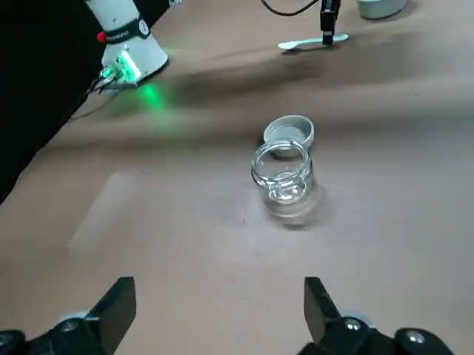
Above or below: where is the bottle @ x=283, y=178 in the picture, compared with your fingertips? above
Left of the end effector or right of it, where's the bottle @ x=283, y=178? right
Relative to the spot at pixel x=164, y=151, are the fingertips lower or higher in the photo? lower
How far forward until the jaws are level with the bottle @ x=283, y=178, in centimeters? 24.3
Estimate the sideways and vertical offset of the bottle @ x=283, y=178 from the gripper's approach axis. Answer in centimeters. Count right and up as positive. 7.0, 2.7
